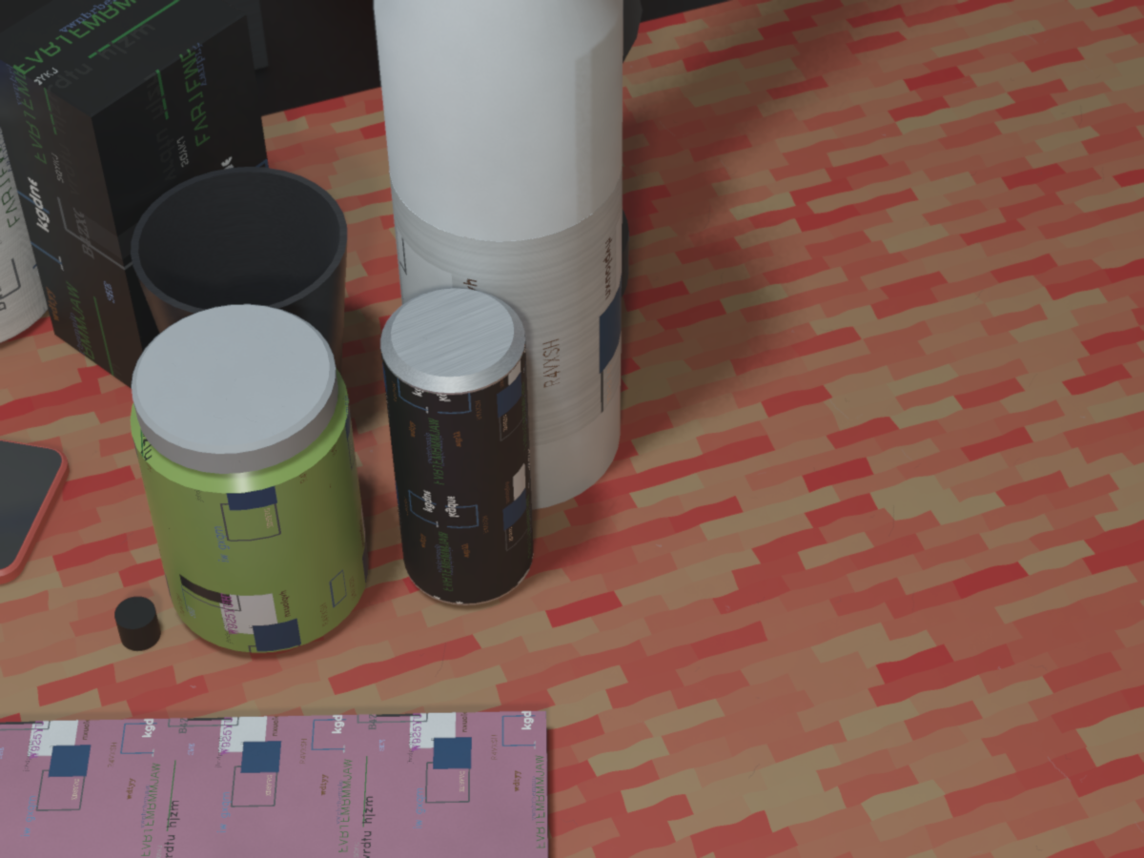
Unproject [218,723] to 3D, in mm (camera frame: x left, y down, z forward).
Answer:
(134, 112, 867)

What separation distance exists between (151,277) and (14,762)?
19.9cm

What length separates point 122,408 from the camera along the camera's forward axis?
3.252ft

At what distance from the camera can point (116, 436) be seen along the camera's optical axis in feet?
3.217

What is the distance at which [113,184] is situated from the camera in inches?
35.36

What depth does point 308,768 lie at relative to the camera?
853 millimetres

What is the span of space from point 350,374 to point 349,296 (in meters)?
0.049

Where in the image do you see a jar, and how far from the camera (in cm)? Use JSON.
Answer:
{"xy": [251, 477], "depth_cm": 82.4}

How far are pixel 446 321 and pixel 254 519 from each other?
3.97 inches

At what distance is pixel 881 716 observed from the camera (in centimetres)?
88.1

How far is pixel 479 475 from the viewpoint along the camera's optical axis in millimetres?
855

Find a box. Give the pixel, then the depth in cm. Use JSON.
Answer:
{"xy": [118, 145], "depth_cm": 88.9}

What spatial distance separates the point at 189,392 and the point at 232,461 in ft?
0.110

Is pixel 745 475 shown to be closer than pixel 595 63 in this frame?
No

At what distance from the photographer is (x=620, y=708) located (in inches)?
34.81

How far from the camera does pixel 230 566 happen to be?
85.6 cm

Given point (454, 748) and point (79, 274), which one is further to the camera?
point (79, 274)

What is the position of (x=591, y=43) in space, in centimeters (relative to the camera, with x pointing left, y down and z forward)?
(-0.7, -13.3, 78.6)
